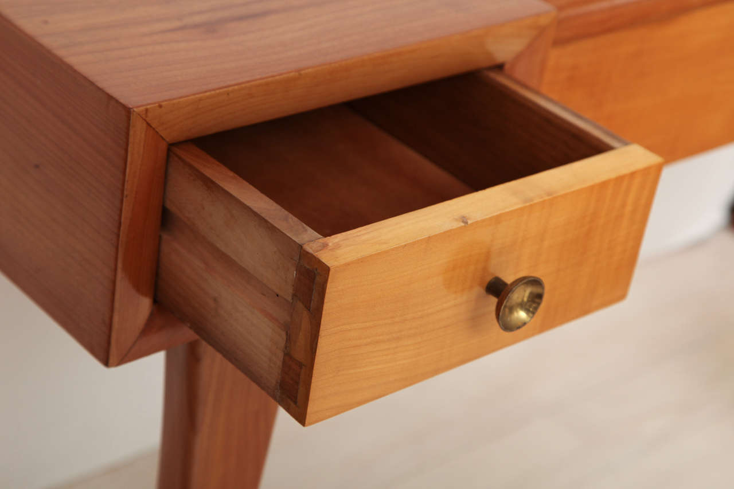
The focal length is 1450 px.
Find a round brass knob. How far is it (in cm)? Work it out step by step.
Position in the image: (516, 300)
Endpoints: (497, 321), (537, 277)
Size in the image = √((537 - 497)² + (321 - 277)²) = 59 px
Actual size ≈ 3.4 cm
Distance from the camera = focal length · actual size / size in the image = 1450 · 3.4 / 59 = 83.6 cm
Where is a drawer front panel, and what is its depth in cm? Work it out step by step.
Position in the image: (453, 265)
Endpoints: (317, 353), (655, 183)
Size in the image = √((655 - 317)² + (353 - 183)²) = 378 px
Actual size ≈ 21.0 cm
Distance from the camera = focal length · actual size / size in the image = 1450 · 21.0 / 378 = 80.6 cm
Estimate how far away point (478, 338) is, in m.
0.841
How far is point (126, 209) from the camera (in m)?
0.791
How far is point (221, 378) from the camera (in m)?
0.999
